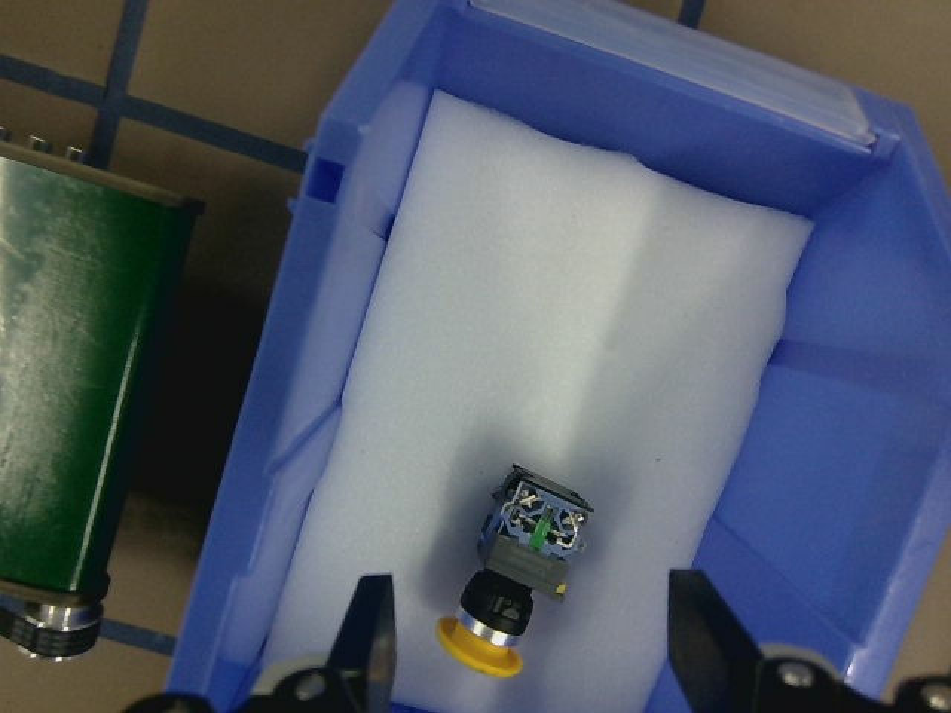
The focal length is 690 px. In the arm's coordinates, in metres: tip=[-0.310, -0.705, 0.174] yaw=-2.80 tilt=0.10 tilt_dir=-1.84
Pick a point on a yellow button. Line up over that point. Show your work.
Yellow button: at (528, 572)
Spot straight below the gripper: (488, 478)
Offset right in the image ≈ 0.013 m
Offset up in the image ≈ -0.032 m
Image right, in the arm's axes = (cos(yaw), sin(yaw)) = (cos(-2.80), sin(-2.80)) = (-0.942, -0.335)
Image up, in the arm's axes = (-sin(yaw), cos(yaw)) = (0.335, -0.942)
Move = offset right × image right + offset up × image up = 0.013 × (-0.942, -0.335) + (-0.032) × (0.335, -0.942) = (-0.023, 0.026) m
Target = tip + move = (-0.310, -0.705) + (-0.023, 0.026) = (-0.333, -0.679) m
Distance to move = √((-0.023)² + 0.026²) = 0.035 m
Already lined up (within 0.02 m)? 0.035 ≥ 0.02, so no
